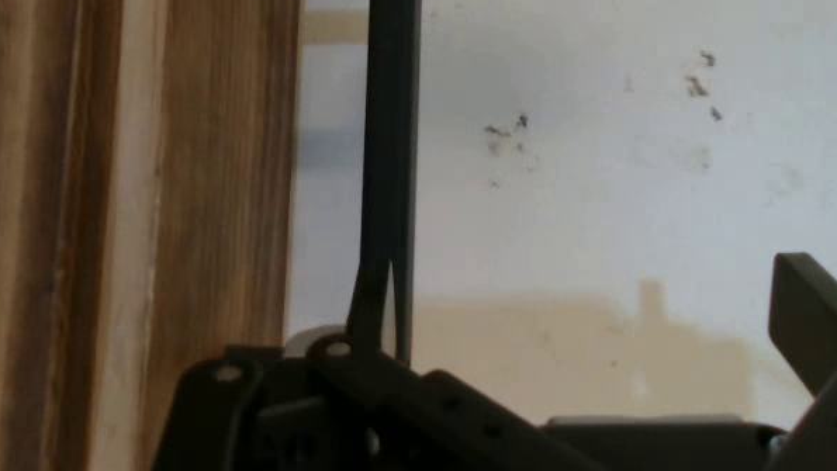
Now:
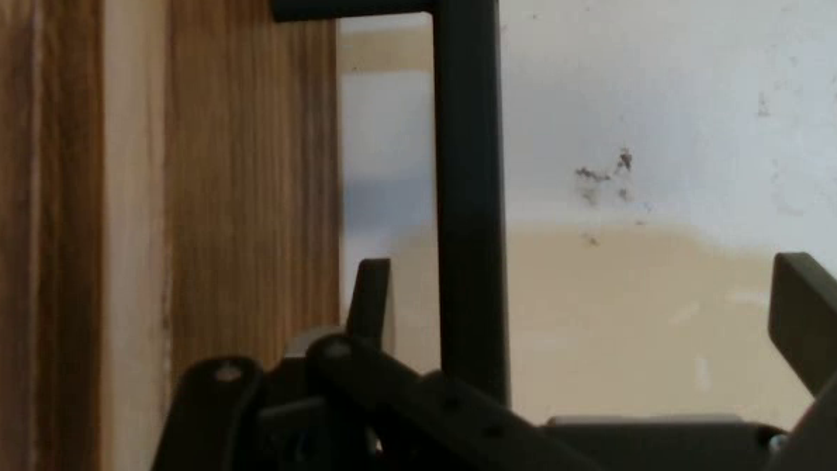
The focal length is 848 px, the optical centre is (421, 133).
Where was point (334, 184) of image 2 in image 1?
[289, 129]
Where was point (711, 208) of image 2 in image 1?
[586, 161]
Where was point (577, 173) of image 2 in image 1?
[485, 129]
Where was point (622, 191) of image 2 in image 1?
[519, 145]
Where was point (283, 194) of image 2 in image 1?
[247, 119]
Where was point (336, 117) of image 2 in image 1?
[294, 77]
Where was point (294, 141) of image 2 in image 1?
[259, 81]
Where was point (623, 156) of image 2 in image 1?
[521, 117]
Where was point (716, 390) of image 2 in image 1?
[582, 303]
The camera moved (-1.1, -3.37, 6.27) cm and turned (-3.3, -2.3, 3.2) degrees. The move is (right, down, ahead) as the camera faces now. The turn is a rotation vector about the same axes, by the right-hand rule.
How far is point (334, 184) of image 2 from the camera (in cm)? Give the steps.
Match in image 1: (289, 129)
Lens distortion: small
Corrected for the turn = (289, 129) rotated by (3.3, 2.3, -3.2) degrees = (322, 87)
Disparity in y = 87 - 184 = -97 px
Pixels from centre = 87 - 133 = -46 px
Depth = (focal length * move down - pixels from centre * move ahead) / disparity = (848 * (-3.37) - (-46) * 6.27) / (-97) = (-2857.76 - (-288.42)) / (-97) = -2569.34 / (-97) = 26.5 cm
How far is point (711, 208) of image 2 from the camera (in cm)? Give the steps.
Match in image 1: (586, 161)
Lens distortion: small
Corrected for the turn = (586, 161) rotated by (3.3, 2.3, -3.2) degrees = (622, 102)
Disparity in y = 102 - 208 = -106 px
Pixels from centre = 102 - 133 = -31 px
Depth = (focal length * move down - pixels from centre * move ahead) / disparity = (848 * (-3.37) - (-31) * 6.27) / (-106) = (-2857.76 - (-194.37)) / (-106) = -2663.39 / (-106) = 25.1 cm
